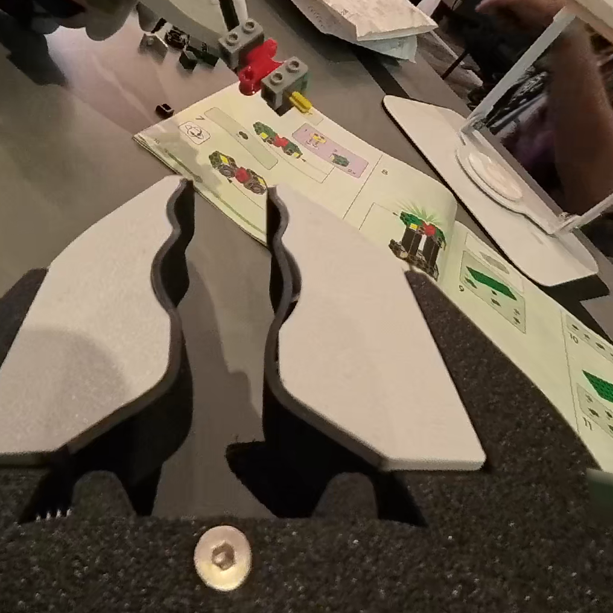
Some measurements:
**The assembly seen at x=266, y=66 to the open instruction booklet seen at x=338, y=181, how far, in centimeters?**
Approximately 15.5 cm

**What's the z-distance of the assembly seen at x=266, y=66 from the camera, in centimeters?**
Approximately 16.7 cm

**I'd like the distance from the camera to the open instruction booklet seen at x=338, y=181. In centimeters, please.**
Approximately 31.8 cm

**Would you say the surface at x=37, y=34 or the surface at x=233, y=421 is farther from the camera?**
The surface at x=37, y=34

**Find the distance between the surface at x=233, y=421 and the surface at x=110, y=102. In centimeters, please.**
Approximately 17.8 cm

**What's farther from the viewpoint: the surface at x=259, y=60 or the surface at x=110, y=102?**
The surface at x=110, y=102

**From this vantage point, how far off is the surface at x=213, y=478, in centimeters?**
Approximately 17.2 cm

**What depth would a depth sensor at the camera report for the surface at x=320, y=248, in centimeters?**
Approximately 10.2 cm

